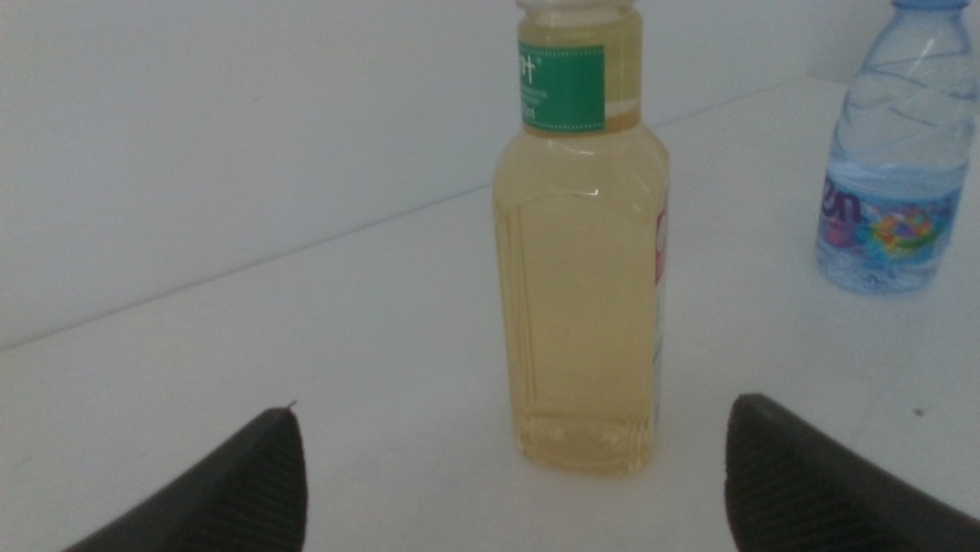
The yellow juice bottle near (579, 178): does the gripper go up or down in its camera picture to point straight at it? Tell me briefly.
Should be up.
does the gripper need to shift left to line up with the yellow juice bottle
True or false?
false
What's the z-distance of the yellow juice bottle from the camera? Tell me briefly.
Roughly 0.226 m.
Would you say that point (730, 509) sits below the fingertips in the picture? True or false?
True.
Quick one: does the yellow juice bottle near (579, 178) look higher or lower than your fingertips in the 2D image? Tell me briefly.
The yellow juice bottle near (579, 178) is higher in the 2D image.
